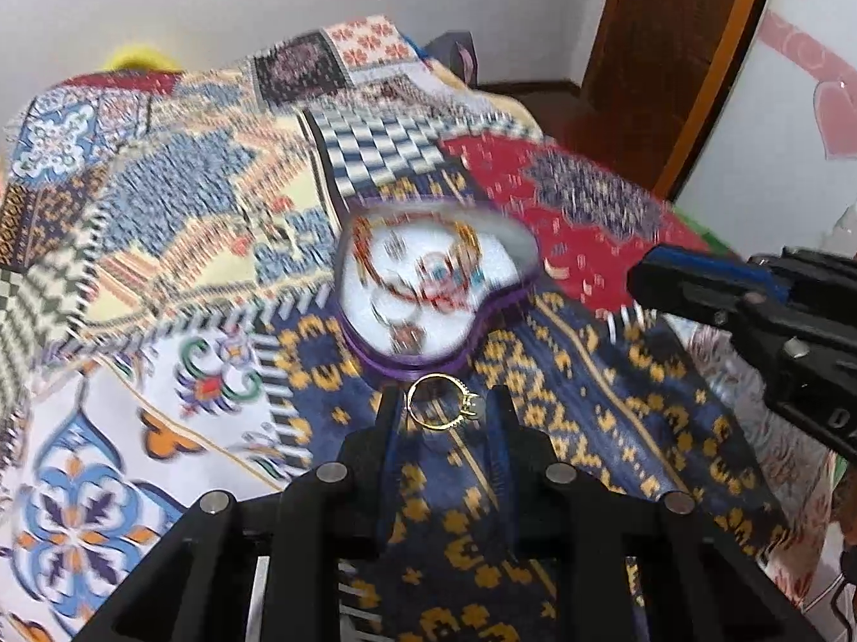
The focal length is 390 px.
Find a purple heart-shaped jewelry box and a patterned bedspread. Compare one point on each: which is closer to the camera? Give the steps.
Purple heart-shaped jewelry box: at (484, 218), depth ≈ 19.8 cm
Patterned bedspread: at (160, 353), depth ≈ 15.3 cm
Compare the depths: 15.3 < 19.8
Closer: patterned bedspread
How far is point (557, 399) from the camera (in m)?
0.165
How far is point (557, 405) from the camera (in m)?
0.163
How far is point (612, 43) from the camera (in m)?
1.543
